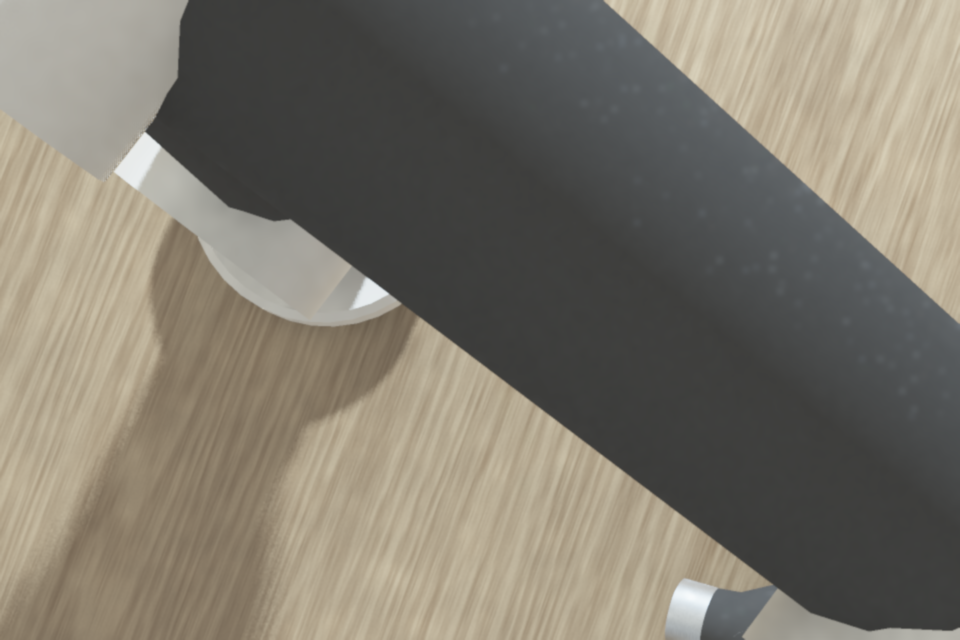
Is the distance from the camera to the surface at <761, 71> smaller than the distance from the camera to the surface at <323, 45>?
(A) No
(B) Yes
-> (A)
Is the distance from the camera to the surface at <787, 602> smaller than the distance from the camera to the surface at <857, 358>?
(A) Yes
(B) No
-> (B)
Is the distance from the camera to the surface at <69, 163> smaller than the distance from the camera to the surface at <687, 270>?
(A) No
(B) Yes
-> (A)
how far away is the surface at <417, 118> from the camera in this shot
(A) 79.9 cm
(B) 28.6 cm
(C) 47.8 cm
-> (B)
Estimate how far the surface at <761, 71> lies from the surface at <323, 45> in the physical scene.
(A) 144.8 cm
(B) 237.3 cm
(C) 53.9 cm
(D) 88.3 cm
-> (C)
